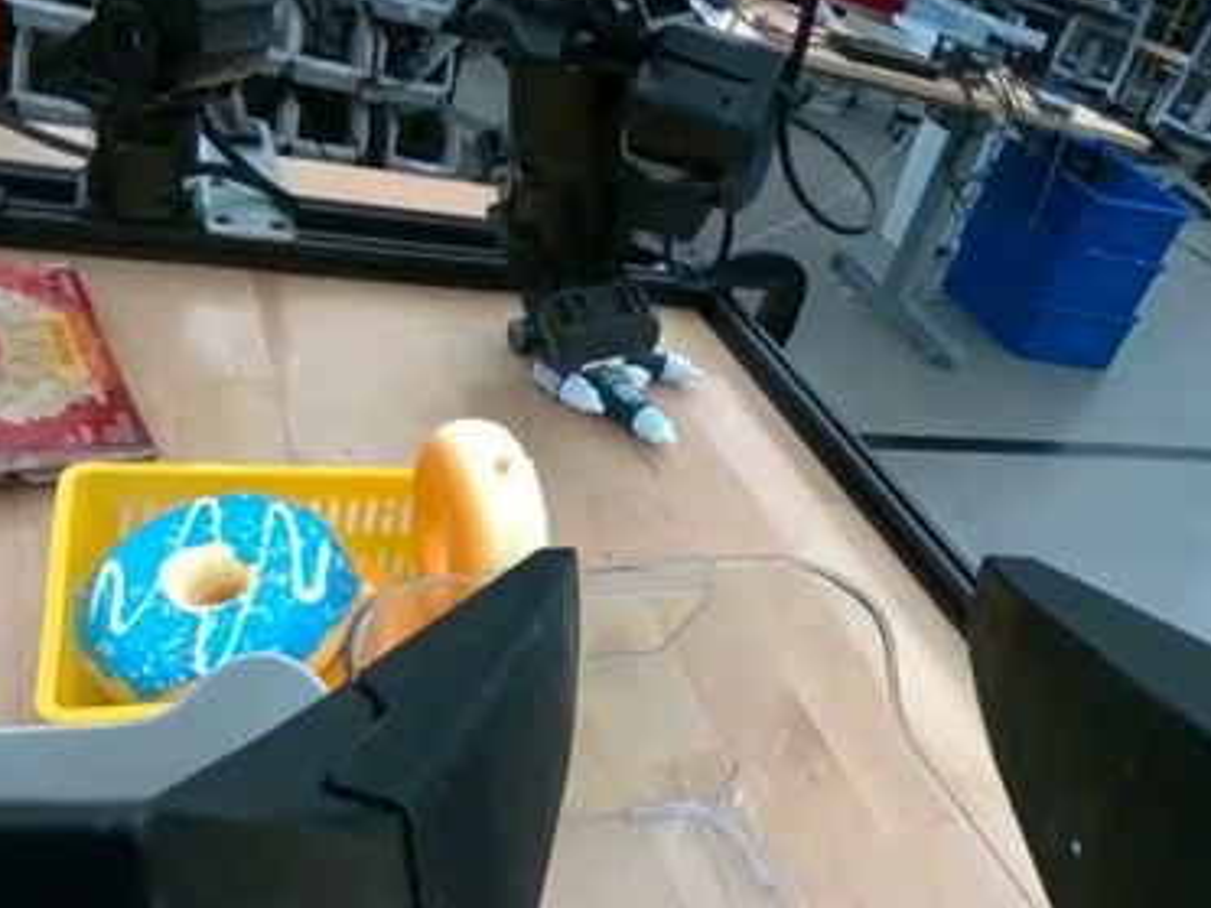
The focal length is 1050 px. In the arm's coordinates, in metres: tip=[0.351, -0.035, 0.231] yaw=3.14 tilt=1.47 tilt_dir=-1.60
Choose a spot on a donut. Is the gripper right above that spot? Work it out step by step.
Donut: pixel (209, 584)
Where the gripper would land: below the image
Gap right in the image ≈ -0.116 m
Gap up in the image ≈ 0.179 m
Image right, in the arm's axes = (cos(yaw), sin(yaw)) = (cos(3.14), sin(3.14)) = (-1.000, 0.002)
Image up, in the arm's axes = (-sin(yaw), cos(yaw)) = (-0.002, -1.000)
Move = gap right * image right + gap up * image up = -0.116 * (-1.000, 0.002) + 0.179 * (-0.002, -1.000) = (0.116, -0.179) m
New position = tip + move = (0.351, -0.035) + (0.116, -0.179) = (0.467, -0.214) m
Length of the move = sqrt(0.116^2 + (-0.179)^2) = 0.213 m
Lined up (within 0.02 m)? 0.213 >= 0.02, so no
